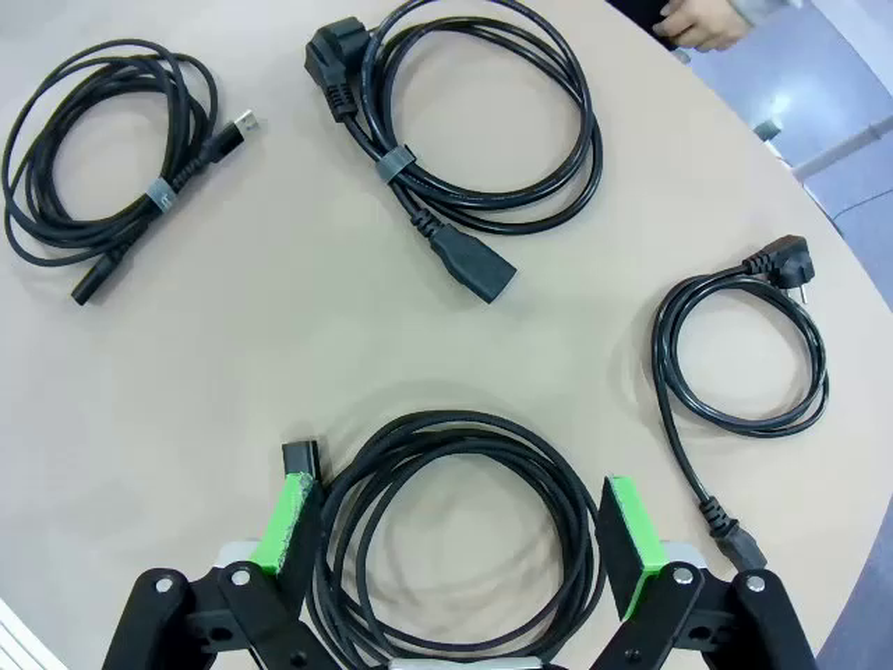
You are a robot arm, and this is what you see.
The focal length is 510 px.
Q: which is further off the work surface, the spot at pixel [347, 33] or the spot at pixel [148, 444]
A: spot at pixel [347, 33]
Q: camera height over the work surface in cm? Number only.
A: 26
